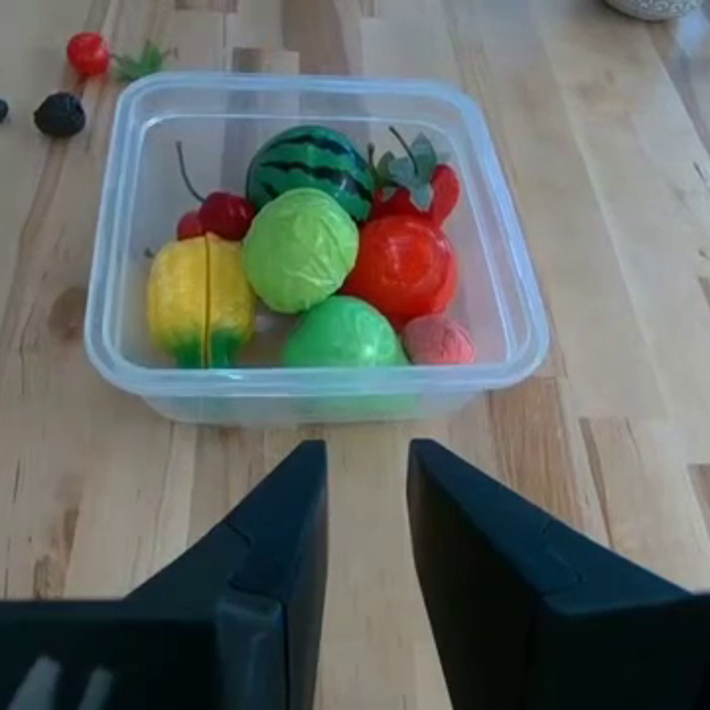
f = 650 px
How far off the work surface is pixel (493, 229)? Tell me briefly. Relative to the work surface, the height of pixel (493, 229) is 0.06 m.
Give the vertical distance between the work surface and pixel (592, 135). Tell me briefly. Measured up from the work surface, pixel (592, 135) is at 0.00 m.
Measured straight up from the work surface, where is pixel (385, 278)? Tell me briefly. Measured up from the work surface, pixel (385, 278) is at 0.04 m.
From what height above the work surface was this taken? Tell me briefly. The lens's height over the work surface is 0.26 m.
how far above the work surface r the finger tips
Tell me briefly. The tool tip's height over the work surface is 0.16 m.
